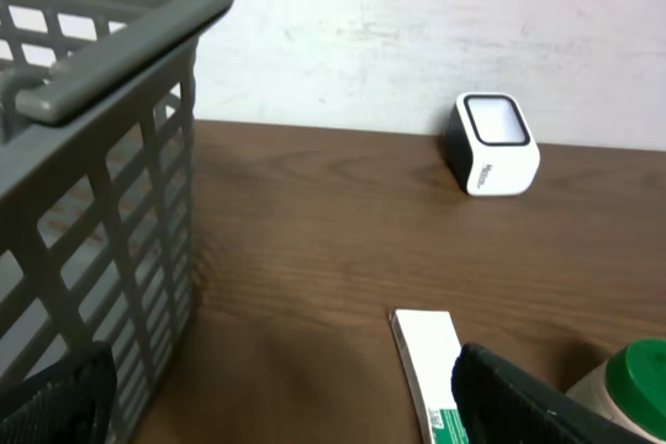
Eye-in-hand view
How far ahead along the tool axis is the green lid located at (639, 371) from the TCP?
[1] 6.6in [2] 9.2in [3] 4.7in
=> [3]
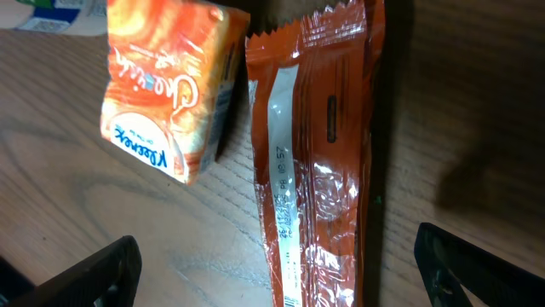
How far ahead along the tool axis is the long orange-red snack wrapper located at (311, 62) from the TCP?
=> 0.9in
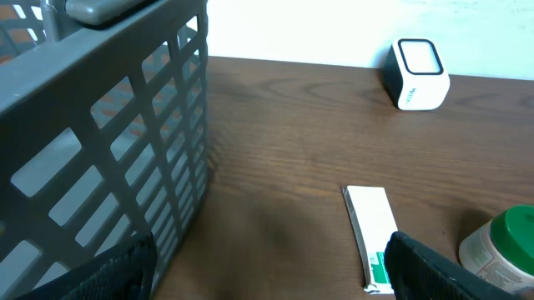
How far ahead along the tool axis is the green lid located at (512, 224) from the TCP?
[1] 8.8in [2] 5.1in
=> [2]
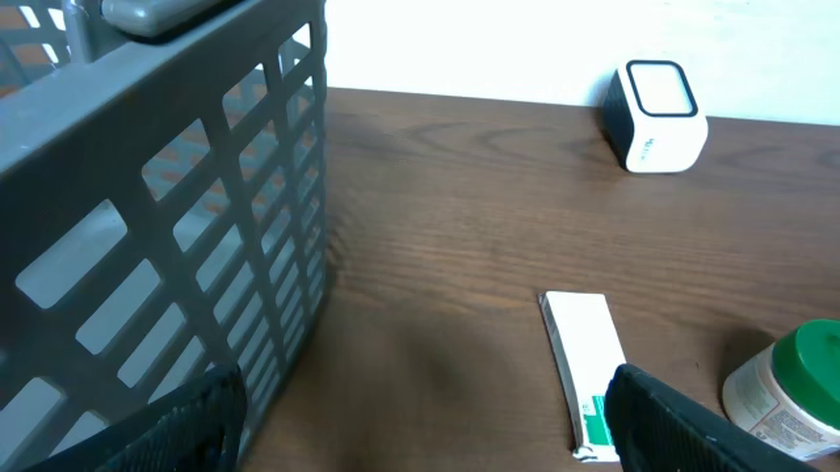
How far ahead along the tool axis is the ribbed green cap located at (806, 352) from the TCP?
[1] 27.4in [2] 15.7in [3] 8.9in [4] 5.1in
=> [4]
